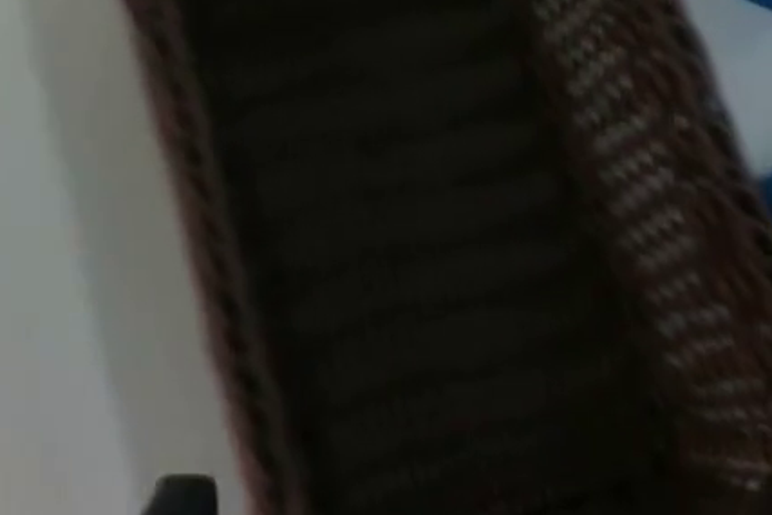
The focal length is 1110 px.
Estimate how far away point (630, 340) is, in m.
0.41
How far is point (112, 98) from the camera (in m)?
0.42
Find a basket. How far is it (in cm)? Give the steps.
Location: (514, 338)
Edge pixels: (200, 279), (735, 145)
Span in pixels = sqrt((735 - 200)^2 + (279 - 145)^2) = 552 px
True span ≈ 19.0 cm
Depth = focal length * true span / span in pixels = 1110 * 19.0 / 552 = 38.2 cm
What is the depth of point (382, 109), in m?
0.42
